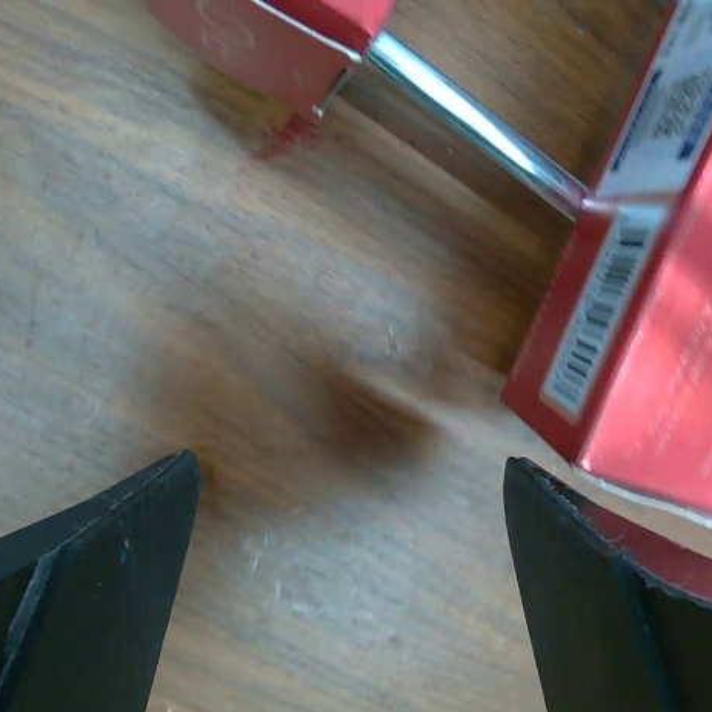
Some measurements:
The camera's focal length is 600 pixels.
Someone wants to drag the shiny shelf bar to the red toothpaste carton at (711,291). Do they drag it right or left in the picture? right
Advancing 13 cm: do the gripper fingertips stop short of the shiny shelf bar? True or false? false
